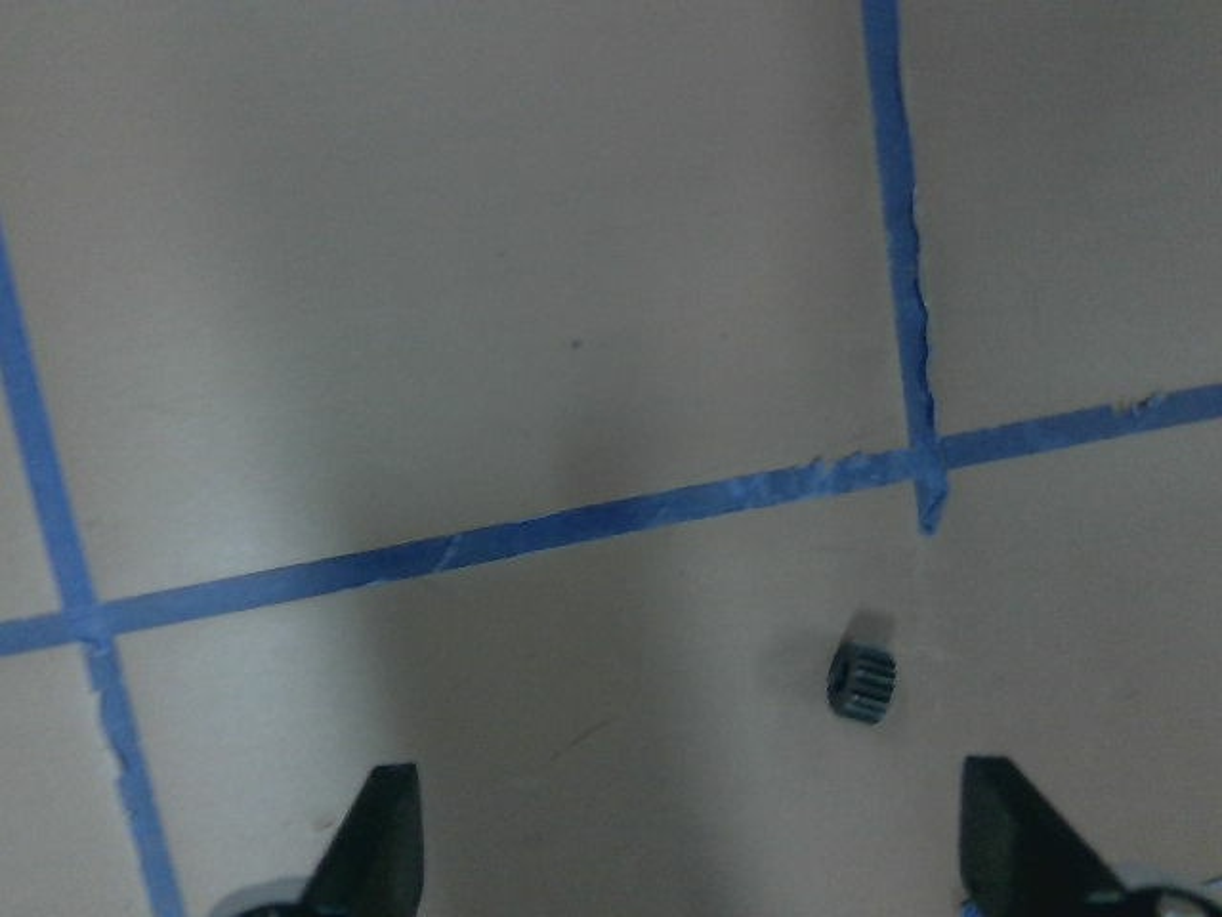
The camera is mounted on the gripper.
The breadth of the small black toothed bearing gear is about 0.018 m.
